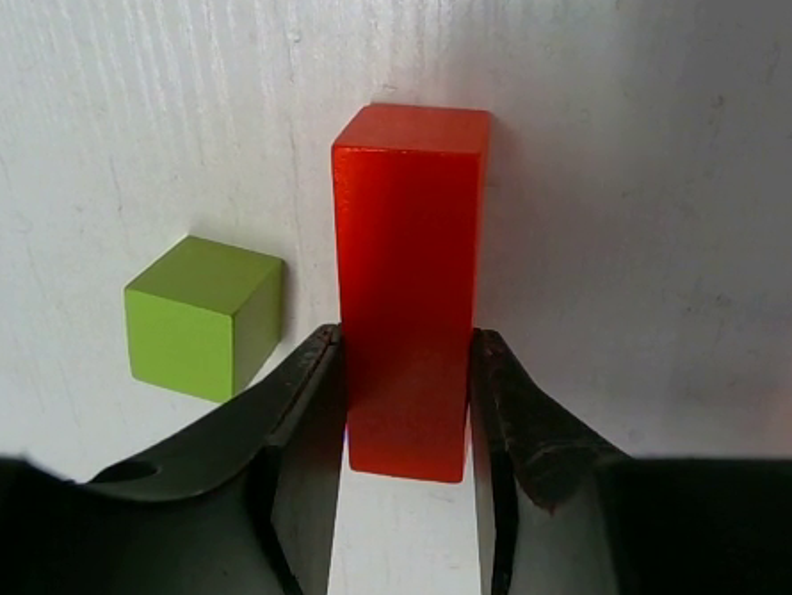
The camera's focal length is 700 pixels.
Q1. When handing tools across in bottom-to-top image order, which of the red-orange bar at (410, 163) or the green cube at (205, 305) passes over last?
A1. the red-orange bar

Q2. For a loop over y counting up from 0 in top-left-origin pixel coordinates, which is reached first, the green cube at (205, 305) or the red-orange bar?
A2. the red-orange bar

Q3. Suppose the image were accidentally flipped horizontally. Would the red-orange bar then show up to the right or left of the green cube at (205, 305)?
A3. left

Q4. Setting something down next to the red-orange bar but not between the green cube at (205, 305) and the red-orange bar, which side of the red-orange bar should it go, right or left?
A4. right

